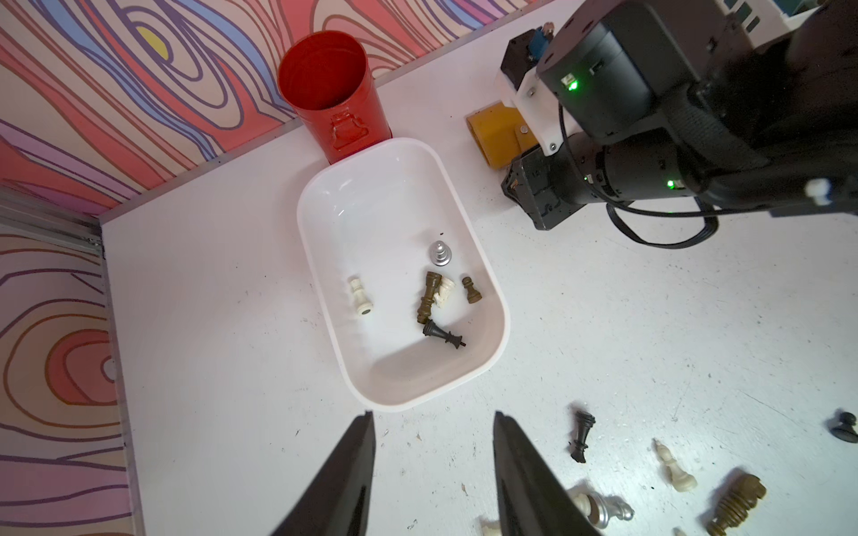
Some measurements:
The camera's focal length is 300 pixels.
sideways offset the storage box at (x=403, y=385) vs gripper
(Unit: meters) Approximately 0.029 meters to the left.
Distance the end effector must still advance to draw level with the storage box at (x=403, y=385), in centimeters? Roughly 16.8 centimeters.
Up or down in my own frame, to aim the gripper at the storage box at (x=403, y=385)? Shift down.
